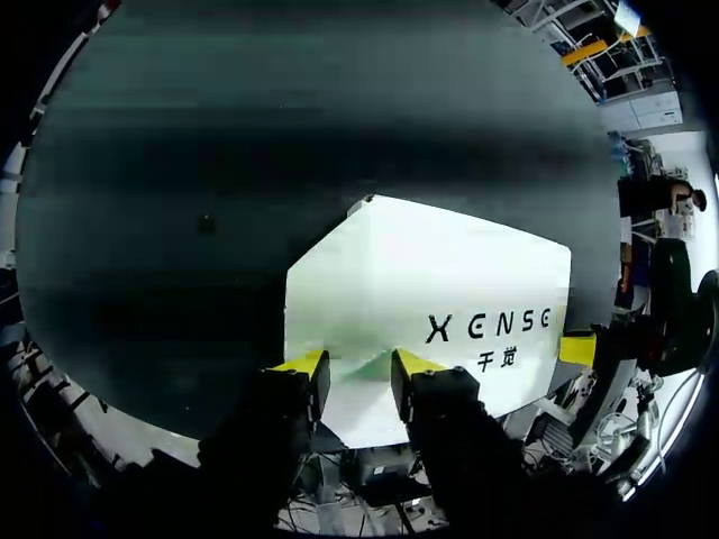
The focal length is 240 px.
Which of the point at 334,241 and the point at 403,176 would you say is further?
the point at 403,176

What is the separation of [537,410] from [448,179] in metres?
1.695

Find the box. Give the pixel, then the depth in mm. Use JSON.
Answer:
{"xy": [449, 282], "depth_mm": 119}

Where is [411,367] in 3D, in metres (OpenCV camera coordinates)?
(0.021, 0.043, 0.090)

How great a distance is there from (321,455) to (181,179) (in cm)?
114.8

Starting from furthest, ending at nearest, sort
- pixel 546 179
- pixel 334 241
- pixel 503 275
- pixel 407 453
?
pixel 407 453, pixel 546 179, pixel 503 275, pixel 334 241

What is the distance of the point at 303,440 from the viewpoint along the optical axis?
2.42 inches

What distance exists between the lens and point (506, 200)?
17.6 centimetres

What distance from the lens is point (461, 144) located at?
161mm

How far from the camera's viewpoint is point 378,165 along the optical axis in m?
0.146

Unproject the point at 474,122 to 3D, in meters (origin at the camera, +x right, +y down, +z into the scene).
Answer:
(0.099, -0.124, 0.164)

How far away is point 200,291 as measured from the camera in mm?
124

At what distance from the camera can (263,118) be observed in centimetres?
12.5

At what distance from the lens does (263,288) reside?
0.442 feet

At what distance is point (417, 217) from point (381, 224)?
1.9cm

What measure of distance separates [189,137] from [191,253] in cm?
8.0

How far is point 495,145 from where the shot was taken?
171 millimetres

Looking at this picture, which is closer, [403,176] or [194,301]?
[194,301]
